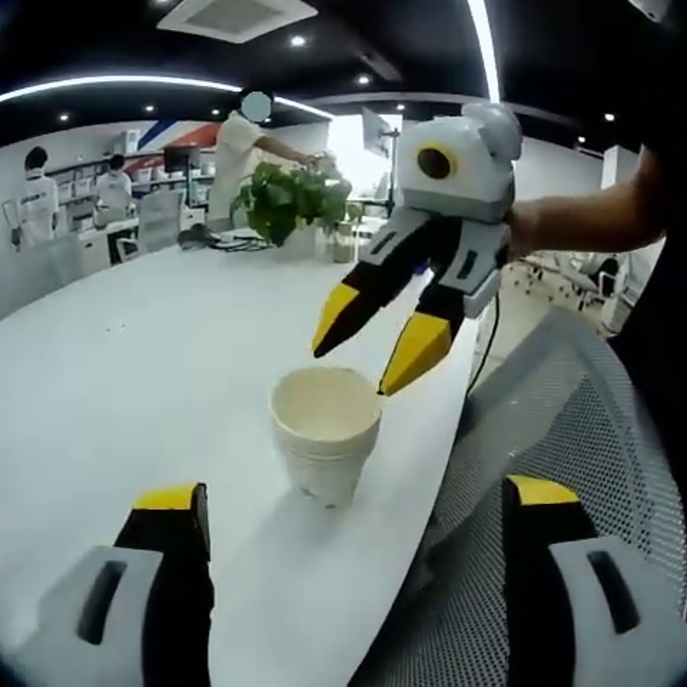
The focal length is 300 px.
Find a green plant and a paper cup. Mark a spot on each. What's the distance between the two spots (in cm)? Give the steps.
Green plant: at (278, 196), depth: about 73.0 cm
Paper cup: at (325, 408), depth: about 21.3 cm
Offset across the image: about 47.3 cm
Depth offset = 73.0 - 21.3 = 51.7 cm
Total distance = sqrt(offset across the image^2 + depth offset^2) = sqrt(47.3^2 + 51.7^2) = 70.1 cm
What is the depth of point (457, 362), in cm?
44.9
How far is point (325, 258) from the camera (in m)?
0.920
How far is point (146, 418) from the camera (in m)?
0.289
